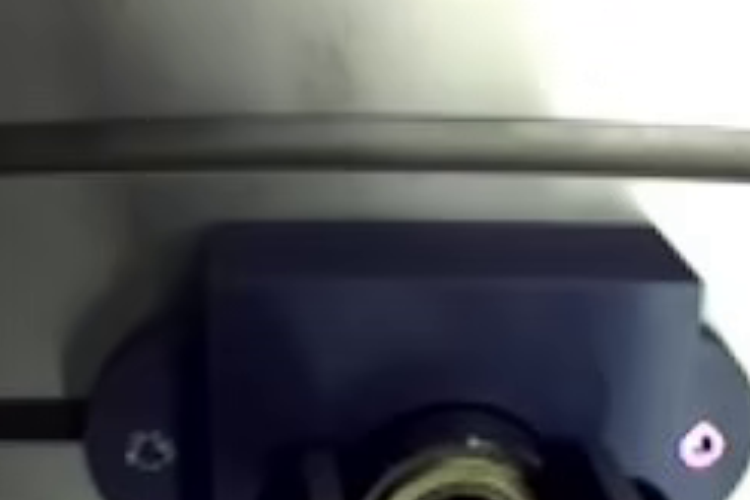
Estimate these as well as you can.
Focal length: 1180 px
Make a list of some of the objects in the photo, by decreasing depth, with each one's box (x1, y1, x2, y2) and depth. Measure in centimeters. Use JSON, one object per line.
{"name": "metal bolt", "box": [125, 430, 177, 473], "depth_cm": 19.9}
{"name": "metal bolt", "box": [680, 421, 729, 470], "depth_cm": 19.8}

